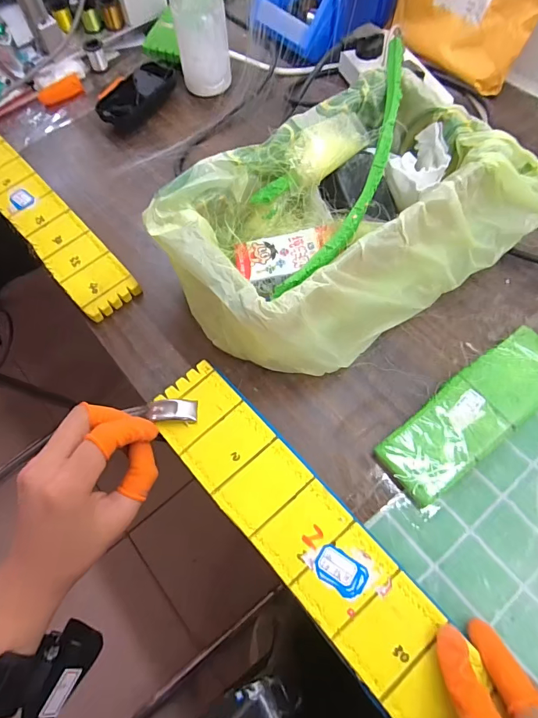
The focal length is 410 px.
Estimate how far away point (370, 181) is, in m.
0.31
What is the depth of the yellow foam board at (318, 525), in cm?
29.0
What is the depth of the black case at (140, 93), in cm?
53.3
